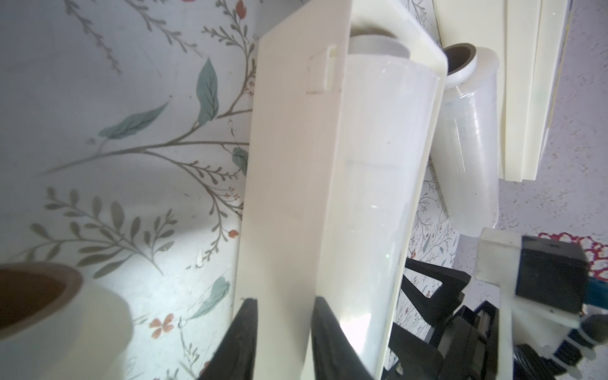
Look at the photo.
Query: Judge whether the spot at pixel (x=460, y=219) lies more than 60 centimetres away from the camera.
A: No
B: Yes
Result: A
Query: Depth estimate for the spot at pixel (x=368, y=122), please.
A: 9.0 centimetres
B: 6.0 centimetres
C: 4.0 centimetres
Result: A
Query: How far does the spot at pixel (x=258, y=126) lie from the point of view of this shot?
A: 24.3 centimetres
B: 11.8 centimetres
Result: B
